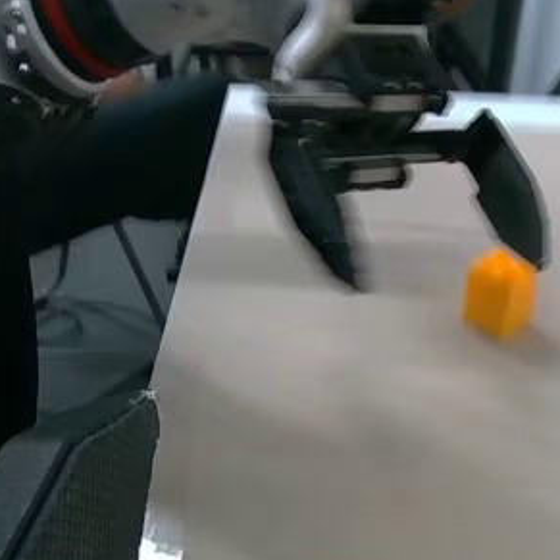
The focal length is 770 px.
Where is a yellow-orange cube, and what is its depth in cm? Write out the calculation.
Position in the image: (499, 305)
Endpoints: (466, 285), (533, 302)
Apparent span = √((533 - 466)² + (302 - 285)²) = 69 px
Physical span ≈ 4.0 cm
Depth = focal length · physical span / apparent span = 770 · 4.0 / 69 = 44.6 cm
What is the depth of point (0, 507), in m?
0.07
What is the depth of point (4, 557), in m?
0.06
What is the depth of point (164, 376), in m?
0.39
